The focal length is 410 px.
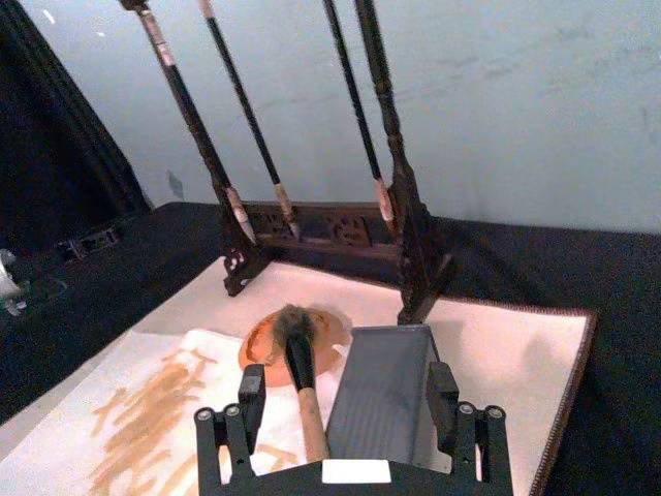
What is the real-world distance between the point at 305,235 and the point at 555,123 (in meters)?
0.289

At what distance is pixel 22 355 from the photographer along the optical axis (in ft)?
1.941

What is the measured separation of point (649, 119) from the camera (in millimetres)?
343

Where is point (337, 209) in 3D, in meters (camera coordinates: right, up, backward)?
(0.009, 0.039, -0.401)

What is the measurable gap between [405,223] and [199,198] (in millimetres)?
694

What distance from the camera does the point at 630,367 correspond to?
27.9 centimetres

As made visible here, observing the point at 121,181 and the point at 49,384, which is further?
the point at 121,181

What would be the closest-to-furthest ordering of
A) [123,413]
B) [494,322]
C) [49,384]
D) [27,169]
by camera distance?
1. [494,322]
2. [123,413]
3. [49,384]
4. [27,169]

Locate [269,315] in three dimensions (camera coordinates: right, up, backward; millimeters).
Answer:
(-64, -72, -438)

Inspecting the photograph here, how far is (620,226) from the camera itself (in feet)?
1.325

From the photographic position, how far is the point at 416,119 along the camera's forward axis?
1.563 feet

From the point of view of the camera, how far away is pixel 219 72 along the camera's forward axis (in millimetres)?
642

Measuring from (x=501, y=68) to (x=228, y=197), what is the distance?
12.90 inches

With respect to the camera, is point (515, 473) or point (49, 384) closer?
point (515, 473)

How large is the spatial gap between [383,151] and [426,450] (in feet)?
1.217

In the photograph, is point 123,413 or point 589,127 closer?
point 589,127

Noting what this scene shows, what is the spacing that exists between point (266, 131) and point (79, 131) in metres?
0.627

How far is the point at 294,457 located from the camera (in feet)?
1.002

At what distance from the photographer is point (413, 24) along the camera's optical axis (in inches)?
16.44

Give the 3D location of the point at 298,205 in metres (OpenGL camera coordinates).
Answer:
(-0.031, 0.046, -0.433)

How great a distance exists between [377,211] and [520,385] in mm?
180

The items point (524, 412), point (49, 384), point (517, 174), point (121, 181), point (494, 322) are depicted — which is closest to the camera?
point (524, 412)

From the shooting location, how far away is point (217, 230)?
749 millimetres
